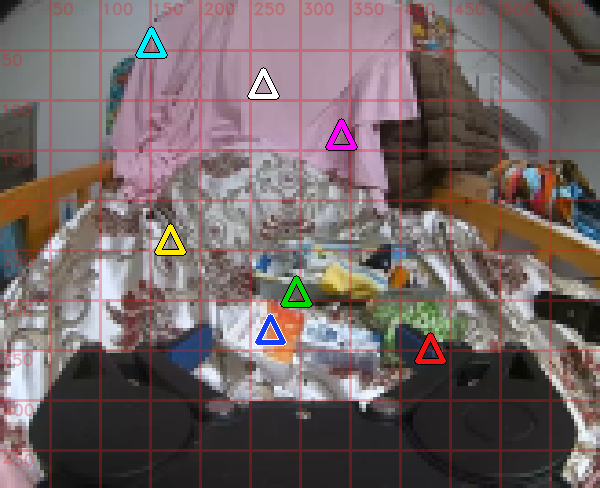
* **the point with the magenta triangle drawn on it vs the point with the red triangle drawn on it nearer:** The point with the red triangle drawn on it
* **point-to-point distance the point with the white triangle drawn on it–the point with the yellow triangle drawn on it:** 87.4 centimeters
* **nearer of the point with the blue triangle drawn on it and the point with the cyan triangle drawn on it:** The point with the blue triangle drawn on it
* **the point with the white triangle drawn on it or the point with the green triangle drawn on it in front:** The point with the green triangle drawn on it
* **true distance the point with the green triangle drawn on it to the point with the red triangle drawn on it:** 38.2 centimeters
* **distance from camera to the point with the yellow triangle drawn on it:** 51.2 centimeters
